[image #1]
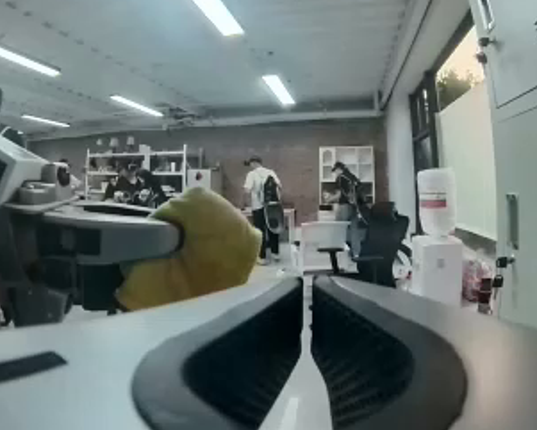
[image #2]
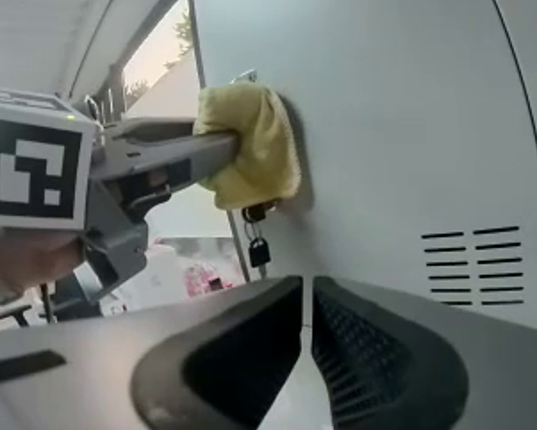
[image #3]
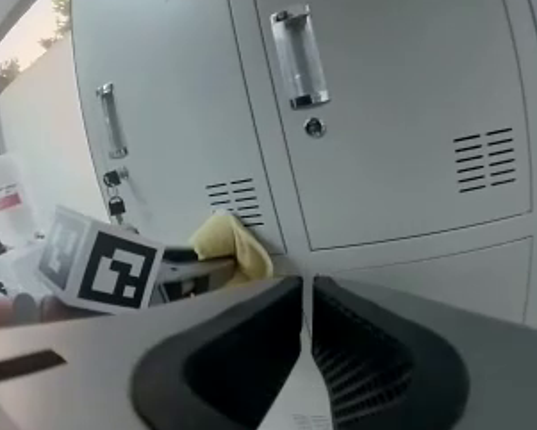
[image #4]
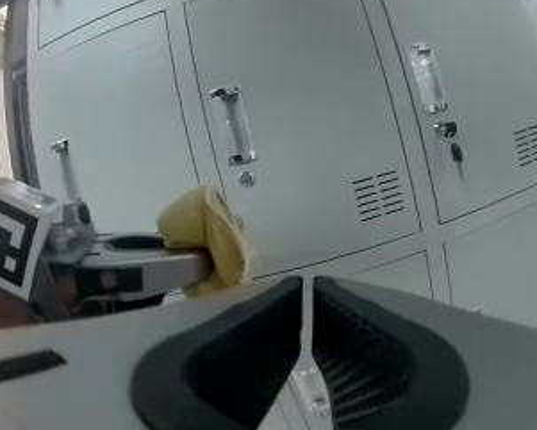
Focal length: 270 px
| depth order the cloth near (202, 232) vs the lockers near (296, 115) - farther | the lockers |
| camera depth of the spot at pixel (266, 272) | 1.3 ft |
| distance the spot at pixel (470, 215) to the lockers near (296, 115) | 1.0 ft |
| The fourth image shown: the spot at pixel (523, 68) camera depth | 0.9 ft |
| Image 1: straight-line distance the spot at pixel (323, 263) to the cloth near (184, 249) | 7.9 ft |
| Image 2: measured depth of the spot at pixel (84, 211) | 0.5 ft |
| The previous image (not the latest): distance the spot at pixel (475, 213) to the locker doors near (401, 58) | 0.6 ft |
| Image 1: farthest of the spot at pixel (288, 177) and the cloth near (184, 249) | the spot at pixel (288, 177) |
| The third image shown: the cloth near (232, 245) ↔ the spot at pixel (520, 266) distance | 1.2 ft |
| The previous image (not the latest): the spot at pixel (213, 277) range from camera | 1.0 ft |
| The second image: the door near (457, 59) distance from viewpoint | 0.4 ft |
